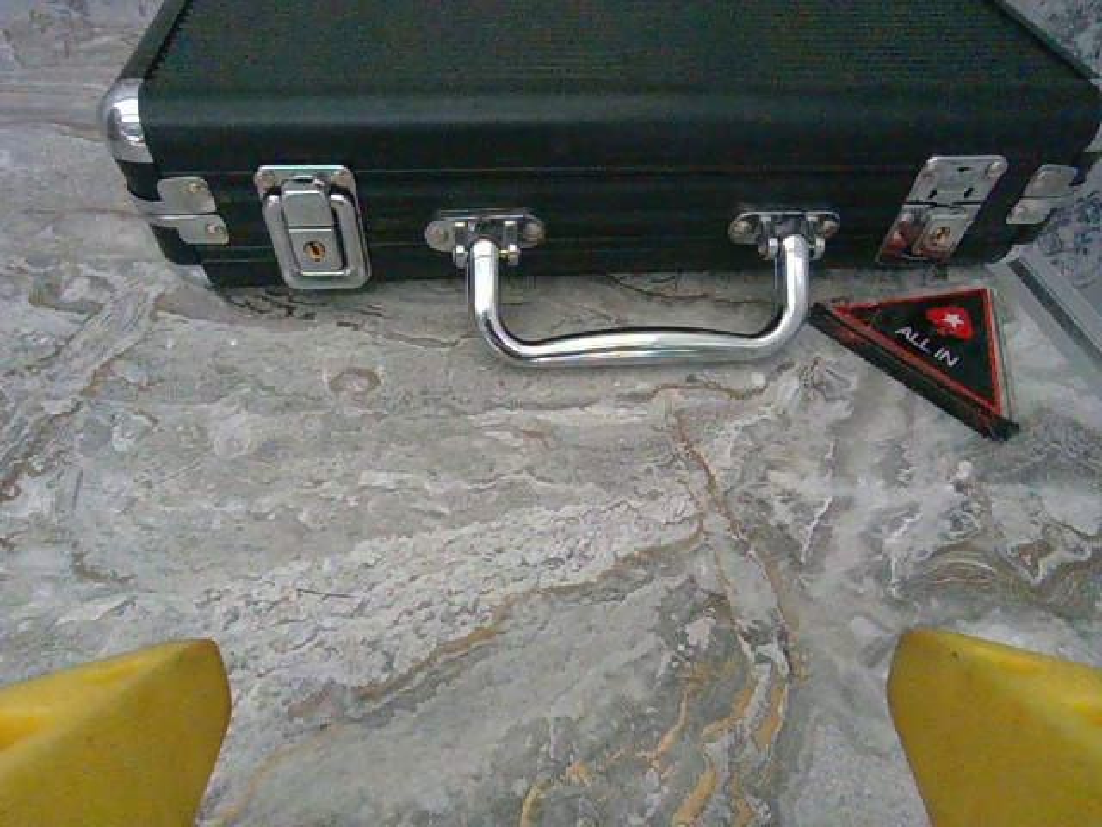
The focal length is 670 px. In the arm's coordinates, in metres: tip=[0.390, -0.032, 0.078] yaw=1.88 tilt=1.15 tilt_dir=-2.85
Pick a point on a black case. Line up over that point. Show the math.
Black case: at (603, 104)
Where the gripper would land: (548, 773)
Offset right in the picture ~ 0.014 m
Offset up in the picture ~ 0.153 m
Picture right, in the arm's axes = (cos(yaw), sin(yaw)) = (cos(1.88), sin(1.88)) = (-0.304, 0.953)
Picture up, in the arm's axes = (-sin(yaw), cos(yaw)) = (-0.953, -0.304)
Move = offset right * picture right + offset up * picture up = 0.014 * (-0.304, 0.953) + 0.153 * (-0.953, -0.304) = (-0.150, -0.033) m
Goal = tip + move = (0.390, -0.032) + (-0.150, -0.033) = (0.240, -0.065) m
Distance to move = sqrt((-0.150)**2 + (-0.033)**2) = 0.154 m
Lined up already (within 0.02 m)? 0.154 >= 0.02, so no
